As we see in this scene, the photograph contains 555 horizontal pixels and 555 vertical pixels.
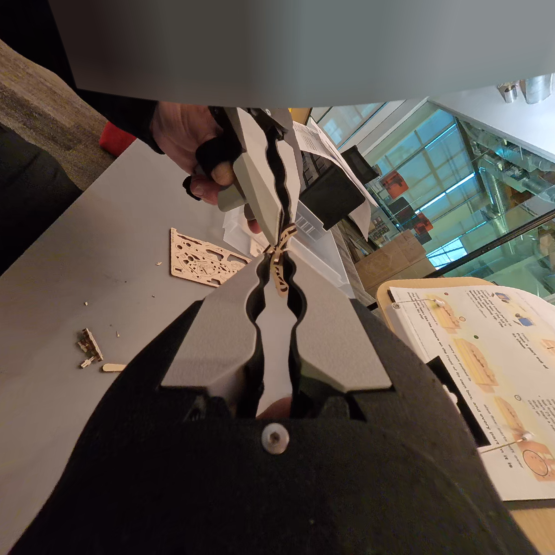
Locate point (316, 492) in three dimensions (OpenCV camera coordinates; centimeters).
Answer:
(0.7, 3.9, 4.2)

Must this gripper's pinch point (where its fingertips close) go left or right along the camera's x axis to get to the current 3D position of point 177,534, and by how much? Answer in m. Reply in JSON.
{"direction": "left", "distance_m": 0.017}

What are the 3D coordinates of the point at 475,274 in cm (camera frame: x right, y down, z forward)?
(363.2, -5.0, 427.4)

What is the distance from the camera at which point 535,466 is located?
25.2 centimetres

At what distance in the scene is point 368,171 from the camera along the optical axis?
4.893 ft

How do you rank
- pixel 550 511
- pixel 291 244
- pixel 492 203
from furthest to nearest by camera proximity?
pixel 492 203 → pixel 291 244 → pixel 550 511

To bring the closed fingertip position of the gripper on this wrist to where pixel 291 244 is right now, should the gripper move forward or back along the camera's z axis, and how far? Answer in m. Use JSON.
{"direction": "forward", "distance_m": 0.292}

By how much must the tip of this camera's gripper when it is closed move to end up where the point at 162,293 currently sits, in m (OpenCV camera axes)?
(-0.144, 0.035, 0.139)

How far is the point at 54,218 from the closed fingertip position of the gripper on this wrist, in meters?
0.267

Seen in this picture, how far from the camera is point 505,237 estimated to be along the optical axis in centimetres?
149.0

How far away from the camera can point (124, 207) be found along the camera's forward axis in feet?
1.045

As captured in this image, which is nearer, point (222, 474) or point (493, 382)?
point (222, 474)

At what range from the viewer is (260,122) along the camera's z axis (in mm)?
193

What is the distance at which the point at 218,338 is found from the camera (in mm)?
77

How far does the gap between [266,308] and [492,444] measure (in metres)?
0.338

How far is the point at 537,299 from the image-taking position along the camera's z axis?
442 mm

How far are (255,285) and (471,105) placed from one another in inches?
202.08

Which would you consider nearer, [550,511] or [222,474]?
[222,474]

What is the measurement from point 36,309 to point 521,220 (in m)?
5.442

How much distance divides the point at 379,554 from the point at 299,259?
10.1cm

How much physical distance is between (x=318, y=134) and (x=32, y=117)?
1.323 meters

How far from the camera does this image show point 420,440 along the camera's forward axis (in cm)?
5.3

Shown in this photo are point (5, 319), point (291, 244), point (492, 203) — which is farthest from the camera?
point (492, 203)

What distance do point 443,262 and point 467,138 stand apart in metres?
2.445

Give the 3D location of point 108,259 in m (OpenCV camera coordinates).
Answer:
(-0.191, -0.021, 0.264)

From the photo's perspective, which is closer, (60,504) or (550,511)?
(60,504)

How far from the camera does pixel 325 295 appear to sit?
9.7 cm
